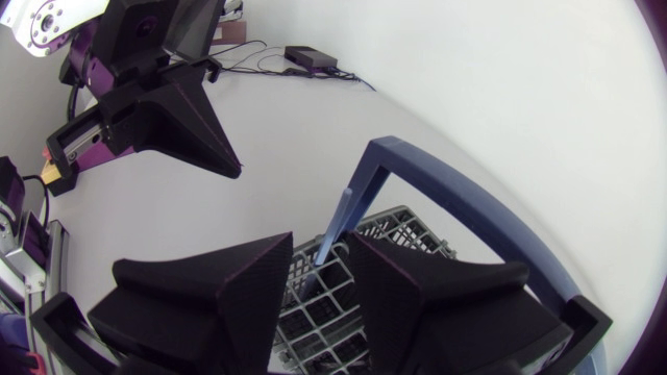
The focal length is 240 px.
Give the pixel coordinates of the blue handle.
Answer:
(470, 203)

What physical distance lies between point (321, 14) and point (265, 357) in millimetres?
1155

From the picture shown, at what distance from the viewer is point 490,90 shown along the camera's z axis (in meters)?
0.466

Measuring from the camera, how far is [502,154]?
0.484 meters

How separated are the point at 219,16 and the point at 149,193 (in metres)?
0.540

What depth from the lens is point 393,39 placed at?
2.177ft

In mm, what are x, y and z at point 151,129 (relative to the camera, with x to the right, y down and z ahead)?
(-117, -31, 128)

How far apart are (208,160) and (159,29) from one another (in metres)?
0.102

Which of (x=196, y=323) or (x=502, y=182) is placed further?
(x=502, y=182)

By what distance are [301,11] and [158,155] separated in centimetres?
105.0

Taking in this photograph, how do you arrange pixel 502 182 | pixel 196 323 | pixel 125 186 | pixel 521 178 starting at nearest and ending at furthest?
1. pixel 196 323
2. pixel 125 186
3. pixel 521 178
4. pixel 502 182

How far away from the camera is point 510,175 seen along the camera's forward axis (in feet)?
1.561

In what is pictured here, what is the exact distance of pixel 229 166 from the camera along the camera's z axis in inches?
5.50

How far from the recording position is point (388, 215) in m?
0.195

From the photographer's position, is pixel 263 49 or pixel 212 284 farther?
pixel 263 49

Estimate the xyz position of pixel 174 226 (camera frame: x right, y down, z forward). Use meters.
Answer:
(-0.203, 0.069, 0.271)

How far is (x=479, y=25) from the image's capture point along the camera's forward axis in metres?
0.418

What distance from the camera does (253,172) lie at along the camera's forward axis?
37.9 centimetres
